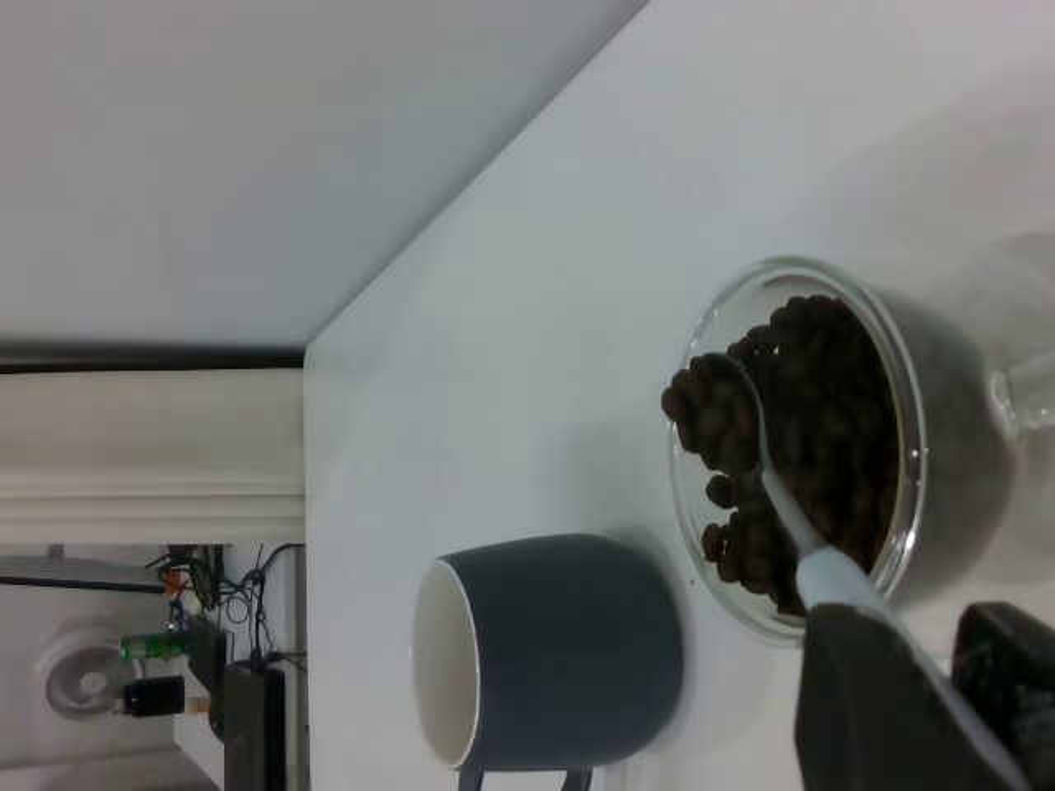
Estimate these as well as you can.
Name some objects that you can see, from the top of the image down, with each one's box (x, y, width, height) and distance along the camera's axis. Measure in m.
clear glass mug: [669, 257, 386, 389], 0.210 m
brown coffee bean: [783, 417, 21, 48], 0.235 m
brown coffee bean: [811, 435, 25, 30], 0.229 m
brown coffee bean: [706, 475, 28, 34], 0.252 m
brown coffee bean: [851, 478, 24, 38], 0.219 m
brown coffee bean: [879, 486, 18, 43], 0.214 m
brown coffee bean: [701, 522, 24, 40], 0.247 m
dark gray mug: [414, 534, 270, 257], 0.364 m
brown coffee bean: [717, 550, 21, 33], 0.243 m
green can: [119, 633, 66, 28], 2.320 m
black cylindrical object: [114, 676, 72, 42], 2.381 m

